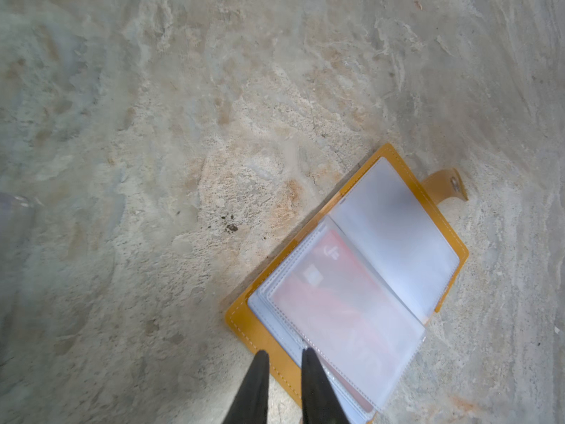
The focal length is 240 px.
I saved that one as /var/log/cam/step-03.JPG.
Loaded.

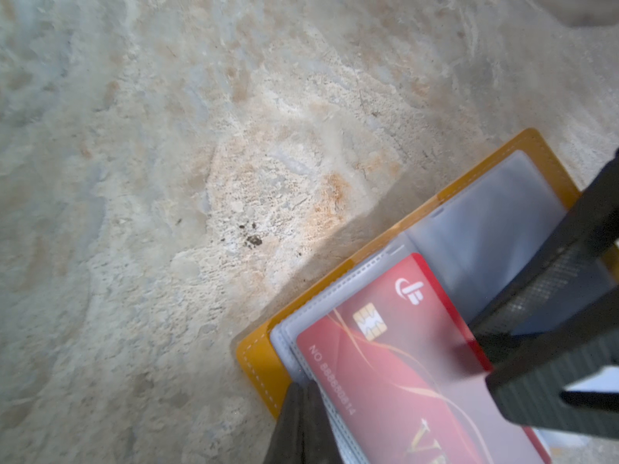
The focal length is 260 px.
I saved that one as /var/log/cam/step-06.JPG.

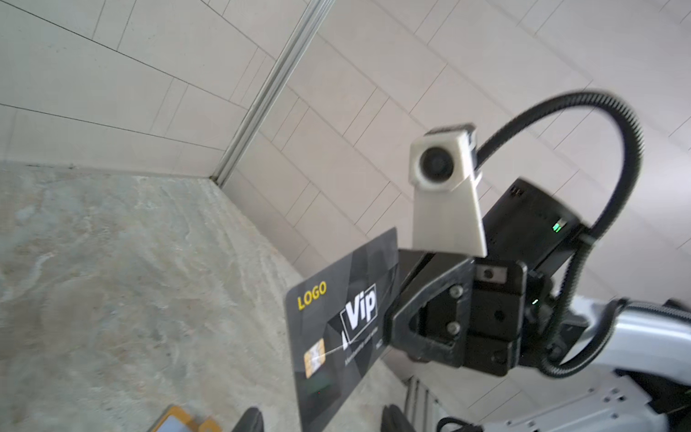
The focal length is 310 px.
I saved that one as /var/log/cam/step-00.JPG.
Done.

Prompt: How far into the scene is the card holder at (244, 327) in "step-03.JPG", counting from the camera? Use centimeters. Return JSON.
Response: {"estimate_cm": 12.2}

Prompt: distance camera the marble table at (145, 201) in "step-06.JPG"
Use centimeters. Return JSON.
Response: {"estimate_cm": 9.9}

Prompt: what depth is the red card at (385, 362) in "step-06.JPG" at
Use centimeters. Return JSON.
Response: {"estimate_cm": 9.0}

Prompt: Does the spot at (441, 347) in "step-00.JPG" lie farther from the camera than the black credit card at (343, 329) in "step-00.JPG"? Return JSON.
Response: {"estimate": true}

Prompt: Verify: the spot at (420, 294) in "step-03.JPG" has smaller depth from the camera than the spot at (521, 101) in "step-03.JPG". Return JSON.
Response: {"estimate": true}

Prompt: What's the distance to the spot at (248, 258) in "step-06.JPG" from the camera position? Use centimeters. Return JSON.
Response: {"estimate_cm": 10.5}

